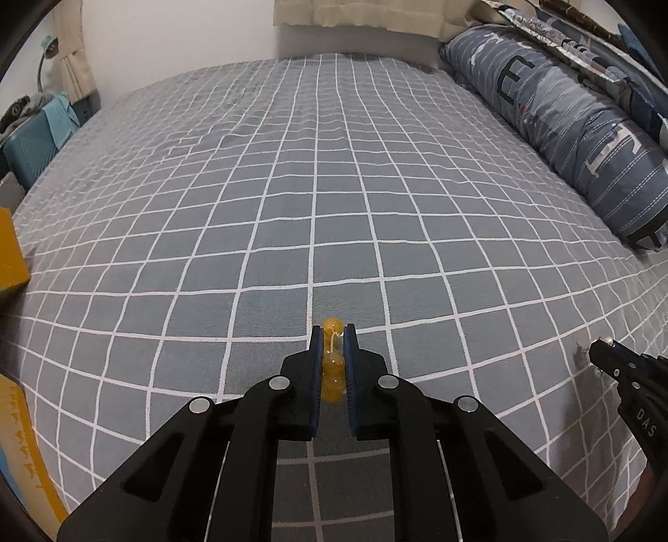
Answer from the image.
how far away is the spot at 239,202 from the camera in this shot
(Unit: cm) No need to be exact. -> That's 24 cm.
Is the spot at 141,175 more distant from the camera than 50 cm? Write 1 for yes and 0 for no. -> 0
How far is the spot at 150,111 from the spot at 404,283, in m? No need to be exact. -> Close to 0.81 m.
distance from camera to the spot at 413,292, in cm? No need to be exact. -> The camera is 17 cm from the spot at 413,292.
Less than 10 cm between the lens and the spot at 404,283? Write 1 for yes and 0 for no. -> 0
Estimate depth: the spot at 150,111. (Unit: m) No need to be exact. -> 0.49 m from the camera.
